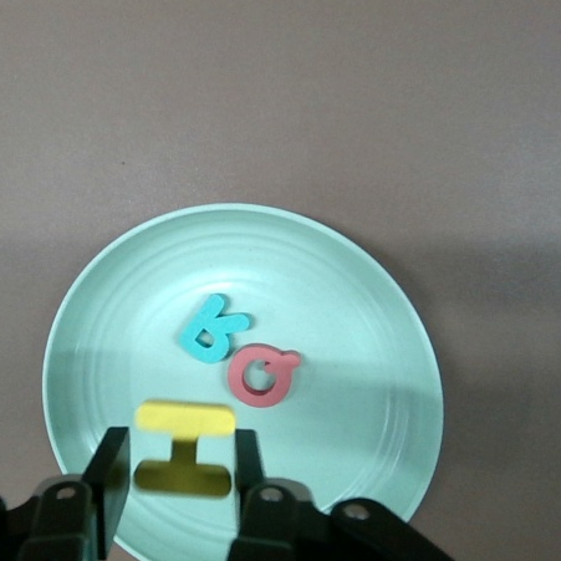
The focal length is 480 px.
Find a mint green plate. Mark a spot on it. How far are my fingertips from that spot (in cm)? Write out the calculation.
Where the fingertips would meet: pixel (180, 469), depth ≈ 16.4 cm
Mint green plate: pixel (353, 431), depth ≈ 24.4 cm
Forward = object depth − fingertip depth = 24.4 − 16.4 = 8.0 cm
Right of the fingertips ≈ 8.3 cm
Down from the fingertips ≈ 1.1 cm
Straight-line distance = √(forward² + right² + down²) = √(8.0² + 8.3² + 1.1²) = 11.6 cm
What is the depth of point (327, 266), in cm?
23.3
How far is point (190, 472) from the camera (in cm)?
14.7
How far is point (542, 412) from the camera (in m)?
0.233
